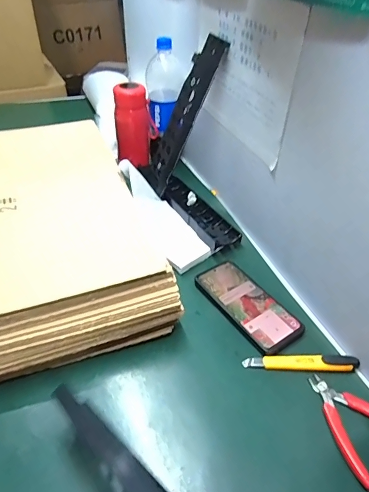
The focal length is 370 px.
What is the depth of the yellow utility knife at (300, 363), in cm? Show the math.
Opposite edges: (241, 361), (359, 365)
Real span across the line of sight ≈ 15.2 cm
Apparent span = sqrt((359 - 241)^2 + (365 - 361)^2) = 118 px
Depth = focal length * real span / apparent span = 370 * 15.2 / 118 = 47.7 cm
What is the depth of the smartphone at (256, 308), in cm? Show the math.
Opposite edges: (211, 268), (288, 345)
Real span across the line of sight ≈ 16.2 cm
Apparent span = sqrt((288 - 211)^2 + (345 - 268)^2) = 109 px
Depth = focal length * real span / apparent span = 370 * 16.2 / 109 = 55.0 cm
